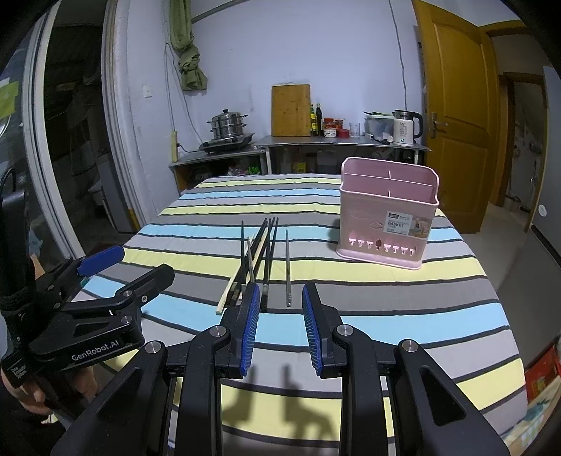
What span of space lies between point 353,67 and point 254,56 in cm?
80.2

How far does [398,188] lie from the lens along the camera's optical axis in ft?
0.935

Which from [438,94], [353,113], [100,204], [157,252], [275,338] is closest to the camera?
[275,338]

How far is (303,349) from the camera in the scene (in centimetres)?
20.7

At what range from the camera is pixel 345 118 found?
4.908 ft

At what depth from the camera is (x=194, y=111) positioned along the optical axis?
5.305 ft

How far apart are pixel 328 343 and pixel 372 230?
25.6 centimetres

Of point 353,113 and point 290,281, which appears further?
point 353,113

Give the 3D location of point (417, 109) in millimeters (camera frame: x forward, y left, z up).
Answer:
(1307, -1163, 1057)

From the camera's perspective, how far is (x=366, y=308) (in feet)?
0.795

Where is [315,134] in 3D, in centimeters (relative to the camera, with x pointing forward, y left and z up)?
(155.9, -29.2, 79.2)

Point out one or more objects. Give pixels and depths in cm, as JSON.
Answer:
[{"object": "pink utensil basket", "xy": [387, 224], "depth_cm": 27.8}]

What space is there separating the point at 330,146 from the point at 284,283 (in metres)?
1.516

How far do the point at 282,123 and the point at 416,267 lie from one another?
5.248 ft

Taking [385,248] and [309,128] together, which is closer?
[385,248]

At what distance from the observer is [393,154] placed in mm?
1461

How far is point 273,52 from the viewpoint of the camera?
1.282 m

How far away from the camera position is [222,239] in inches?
16.38
